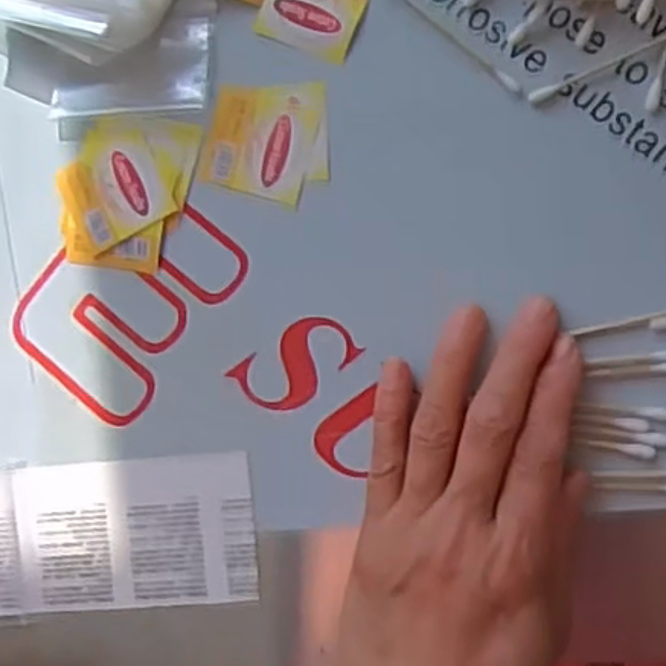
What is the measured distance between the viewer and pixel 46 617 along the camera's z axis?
0.401 meters

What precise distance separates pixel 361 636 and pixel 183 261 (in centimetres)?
16.1

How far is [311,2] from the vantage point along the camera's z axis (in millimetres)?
358

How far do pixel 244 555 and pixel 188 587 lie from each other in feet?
0.089

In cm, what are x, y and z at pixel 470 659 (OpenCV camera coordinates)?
(4.7, 11.1, 32.4)

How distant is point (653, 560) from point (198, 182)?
0.542 meters

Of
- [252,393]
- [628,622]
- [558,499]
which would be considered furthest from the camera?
[628,622]

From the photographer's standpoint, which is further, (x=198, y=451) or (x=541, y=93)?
(x=198, y=451)

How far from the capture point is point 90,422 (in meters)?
0.388

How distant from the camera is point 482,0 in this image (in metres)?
0.345

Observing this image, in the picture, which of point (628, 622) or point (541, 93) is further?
point (628, 622)

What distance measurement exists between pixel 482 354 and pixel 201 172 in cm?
13.4

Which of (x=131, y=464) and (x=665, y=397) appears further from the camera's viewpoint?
(x=131, y=464)

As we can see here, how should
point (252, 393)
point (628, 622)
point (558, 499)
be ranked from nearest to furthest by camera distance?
point (558, 499) < point (252, 393) < point (628, 622)

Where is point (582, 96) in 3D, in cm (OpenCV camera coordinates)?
(9.5, -8.9, 34.0)

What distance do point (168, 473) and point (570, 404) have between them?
0.164 m

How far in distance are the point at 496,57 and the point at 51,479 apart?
249 mm

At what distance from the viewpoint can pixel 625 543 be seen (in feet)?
2.479

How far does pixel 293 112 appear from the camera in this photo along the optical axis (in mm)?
363

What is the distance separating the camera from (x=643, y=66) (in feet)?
1.098

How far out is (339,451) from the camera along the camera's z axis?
1.211 ft

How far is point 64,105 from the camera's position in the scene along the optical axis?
1.249 ft

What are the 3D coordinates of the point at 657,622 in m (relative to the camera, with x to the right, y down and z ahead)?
(0.254, 0.225, 0.733)
